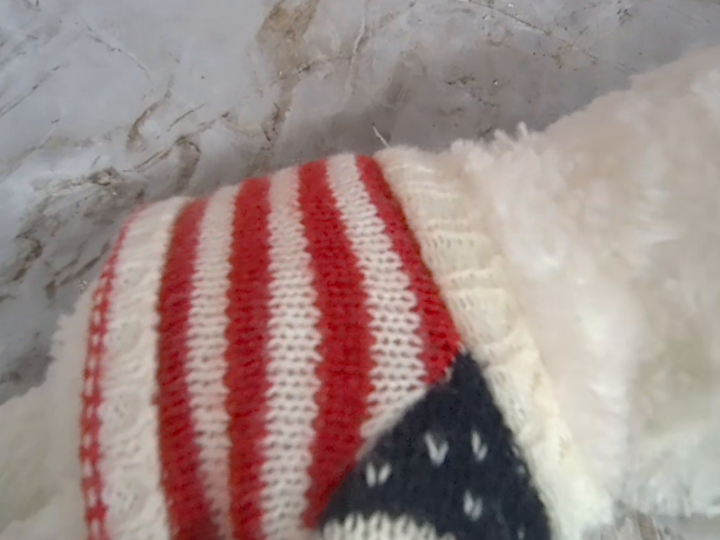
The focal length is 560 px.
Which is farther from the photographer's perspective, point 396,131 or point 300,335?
point 396,131

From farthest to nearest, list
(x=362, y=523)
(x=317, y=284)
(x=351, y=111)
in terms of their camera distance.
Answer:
(x=351, y=111)
(x=317, y=284)
(x=362, y=523)

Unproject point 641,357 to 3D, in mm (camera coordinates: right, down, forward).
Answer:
(52, 15, 103)

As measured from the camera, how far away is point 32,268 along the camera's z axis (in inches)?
8.69

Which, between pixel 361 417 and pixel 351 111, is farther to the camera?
pixel 351 111

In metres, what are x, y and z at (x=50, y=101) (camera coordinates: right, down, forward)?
(-0.130, -0.065, 0.246)

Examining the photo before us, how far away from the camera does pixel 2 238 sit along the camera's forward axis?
0.222 metres

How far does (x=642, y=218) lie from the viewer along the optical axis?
10.5 centimetres

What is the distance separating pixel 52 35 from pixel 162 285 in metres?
0.208

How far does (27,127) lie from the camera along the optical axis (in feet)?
0.788

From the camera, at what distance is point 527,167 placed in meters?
0.115

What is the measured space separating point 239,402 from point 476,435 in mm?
38

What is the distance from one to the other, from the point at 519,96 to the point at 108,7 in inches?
8.00

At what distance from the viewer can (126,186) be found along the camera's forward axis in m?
0.240

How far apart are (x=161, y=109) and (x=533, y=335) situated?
0.209 m

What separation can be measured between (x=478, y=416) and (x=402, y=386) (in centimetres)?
1.3

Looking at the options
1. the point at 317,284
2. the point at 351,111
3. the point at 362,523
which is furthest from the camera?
the point at 351,111

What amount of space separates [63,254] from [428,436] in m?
0.191

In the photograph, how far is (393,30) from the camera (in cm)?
29.9

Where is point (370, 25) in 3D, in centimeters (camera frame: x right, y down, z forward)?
(0.6, -11.6, 29.7)

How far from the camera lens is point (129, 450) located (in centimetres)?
9.1

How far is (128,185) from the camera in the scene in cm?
24.0

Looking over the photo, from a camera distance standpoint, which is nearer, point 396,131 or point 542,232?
point 542,232
